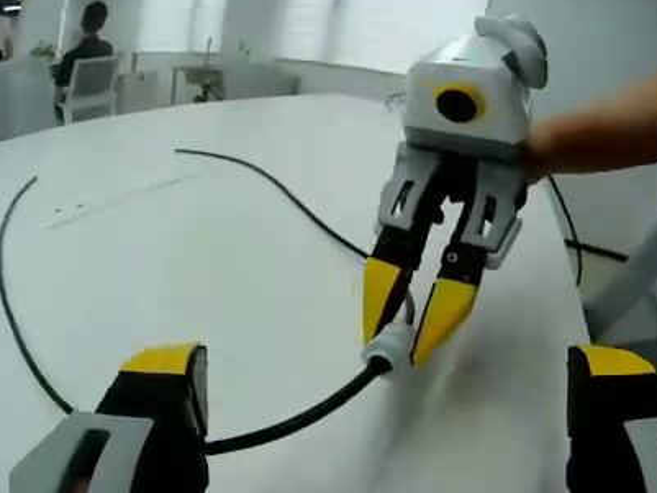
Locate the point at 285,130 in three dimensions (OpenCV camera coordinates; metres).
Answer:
(-0.123, -0.313, 0.908)

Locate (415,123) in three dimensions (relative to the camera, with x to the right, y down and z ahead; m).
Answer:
(0.051, -0.073, 0.192)

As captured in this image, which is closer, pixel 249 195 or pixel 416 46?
pixel 249 195

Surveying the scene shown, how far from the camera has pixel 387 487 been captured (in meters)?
0.158

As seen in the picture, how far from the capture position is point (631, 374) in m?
0.064

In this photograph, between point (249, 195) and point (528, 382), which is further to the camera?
point (249, 195)

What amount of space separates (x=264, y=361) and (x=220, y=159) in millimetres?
483

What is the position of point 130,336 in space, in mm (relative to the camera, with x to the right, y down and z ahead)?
(-154, 74, 231)

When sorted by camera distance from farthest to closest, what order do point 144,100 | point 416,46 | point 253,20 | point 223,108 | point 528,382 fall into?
point 144,100, point 253,20, point 416,46, point 223,108, point 528,382

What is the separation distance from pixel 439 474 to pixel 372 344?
9.5 centimetres

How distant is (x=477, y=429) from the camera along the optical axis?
19.0cm

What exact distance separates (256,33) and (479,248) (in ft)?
10.866

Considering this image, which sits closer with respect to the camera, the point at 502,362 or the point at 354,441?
the point at 354,441

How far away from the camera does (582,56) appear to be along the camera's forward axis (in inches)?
63.86

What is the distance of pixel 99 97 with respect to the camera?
210.6 cm

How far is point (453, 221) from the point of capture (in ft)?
1.579

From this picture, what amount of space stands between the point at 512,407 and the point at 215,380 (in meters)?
0.204

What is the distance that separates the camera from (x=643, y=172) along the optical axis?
1671 mm

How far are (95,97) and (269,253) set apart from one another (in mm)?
2708

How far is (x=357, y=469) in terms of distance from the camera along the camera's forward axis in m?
0.169

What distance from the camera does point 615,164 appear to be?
0.766 feet

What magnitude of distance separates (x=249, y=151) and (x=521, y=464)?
68.6 cm

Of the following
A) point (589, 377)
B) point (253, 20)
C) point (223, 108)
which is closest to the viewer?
point (589, 377)
